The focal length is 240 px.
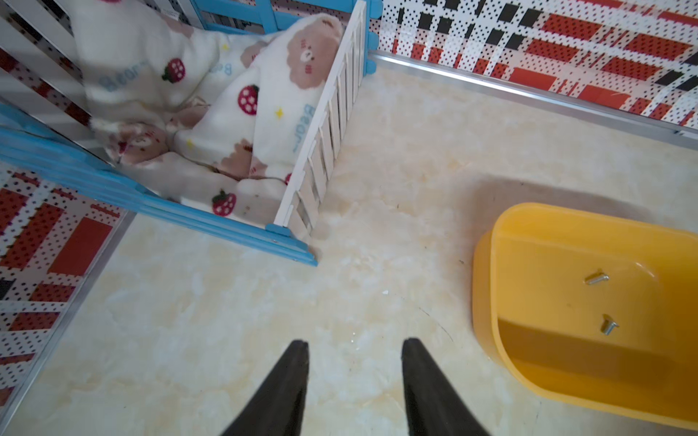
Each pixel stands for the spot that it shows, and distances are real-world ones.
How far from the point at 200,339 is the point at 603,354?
439mm

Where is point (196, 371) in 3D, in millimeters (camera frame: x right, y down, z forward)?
(-164, 153, 255)

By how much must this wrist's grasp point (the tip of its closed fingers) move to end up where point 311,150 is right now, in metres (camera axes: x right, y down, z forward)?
(-0.038, -0.107, 0.132)

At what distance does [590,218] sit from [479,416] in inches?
8.69

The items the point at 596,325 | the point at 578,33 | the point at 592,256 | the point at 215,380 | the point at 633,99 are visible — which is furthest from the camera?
the point at 633,99

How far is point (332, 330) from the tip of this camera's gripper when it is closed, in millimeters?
190

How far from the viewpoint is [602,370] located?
26.1cm

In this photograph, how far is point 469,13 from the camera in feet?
1.189

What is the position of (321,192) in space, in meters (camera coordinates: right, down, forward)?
(-0.037, -0.026, 0.301)

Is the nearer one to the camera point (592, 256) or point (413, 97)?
point (592, 256)

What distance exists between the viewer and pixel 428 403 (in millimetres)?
64

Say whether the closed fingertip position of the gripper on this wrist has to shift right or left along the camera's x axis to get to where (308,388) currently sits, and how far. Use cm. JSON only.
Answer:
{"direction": "left", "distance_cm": 4.5}

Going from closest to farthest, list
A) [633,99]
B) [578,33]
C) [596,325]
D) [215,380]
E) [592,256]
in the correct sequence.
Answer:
[215,380]
[596,325]
[592,256]
[578,33]
[633,99]

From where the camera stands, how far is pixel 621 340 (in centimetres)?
27.0

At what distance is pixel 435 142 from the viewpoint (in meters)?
0.351

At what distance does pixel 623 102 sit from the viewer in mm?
399

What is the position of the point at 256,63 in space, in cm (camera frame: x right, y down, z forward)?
(-11.1, -16.3, 28.1)

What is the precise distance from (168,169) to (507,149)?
43.4 cm

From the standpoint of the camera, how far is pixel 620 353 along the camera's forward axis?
266 millimetres

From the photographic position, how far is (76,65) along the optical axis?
0.250 metres

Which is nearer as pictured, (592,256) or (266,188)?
(266,188)

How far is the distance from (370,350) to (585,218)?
0.259 metres

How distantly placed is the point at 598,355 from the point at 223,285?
16.62 inches

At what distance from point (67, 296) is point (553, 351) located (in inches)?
23.07

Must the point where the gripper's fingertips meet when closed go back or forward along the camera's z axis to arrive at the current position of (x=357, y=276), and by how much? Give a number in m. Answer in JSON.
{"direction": "forward", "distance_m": 0.194}

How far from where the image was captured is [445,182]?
33.1 cm

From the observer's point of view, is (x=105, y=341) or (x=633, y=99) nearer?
(x=105, y=341)
